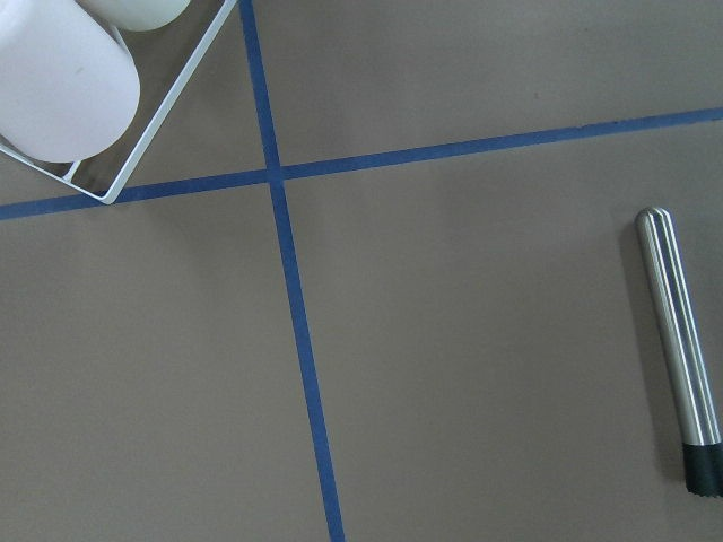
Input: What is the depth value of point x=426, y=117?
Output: The camera is 38.9 cm from point x=426, y=117.
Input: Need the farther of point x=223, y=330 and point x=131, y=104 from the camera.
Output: My answer is point x=223, y=330.
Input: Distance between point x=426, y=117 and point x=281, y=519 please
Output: It's about 30.0 cm.
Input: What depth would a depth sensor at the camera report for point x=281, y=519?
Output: It's roughly 35.0 cm from the lens.
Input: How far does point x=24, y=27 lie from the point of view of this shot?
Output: That's 20.1 cm.
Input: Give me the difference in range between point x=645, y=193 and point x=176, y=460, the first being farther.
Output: It's 6.1 cm deeper.
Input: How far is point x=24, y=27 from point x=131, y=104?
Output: I'd say 7.1 cm.
